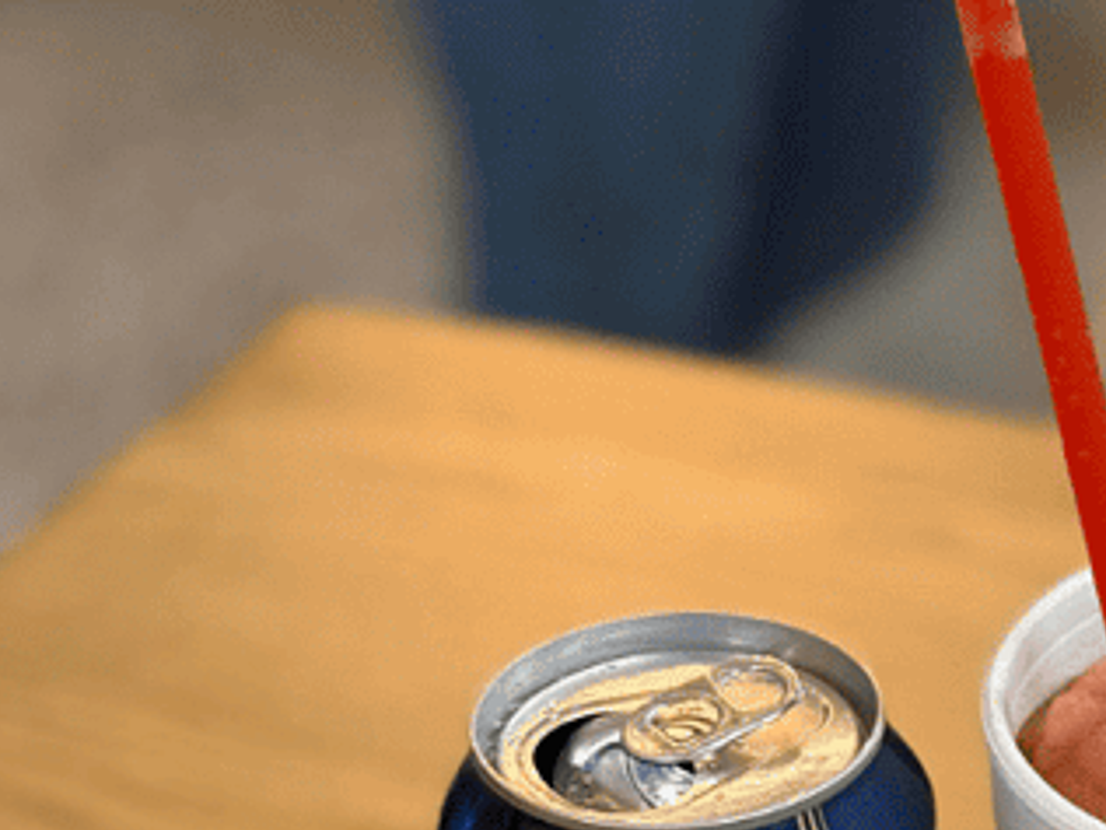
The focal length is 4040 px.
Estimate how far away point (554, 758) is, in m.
0.548
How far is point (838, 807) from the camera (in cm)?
53.6
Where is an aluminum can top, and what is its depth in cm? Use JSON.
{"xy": [677, 726], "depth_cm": 55.0}
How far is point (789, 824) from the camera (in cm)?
53.0
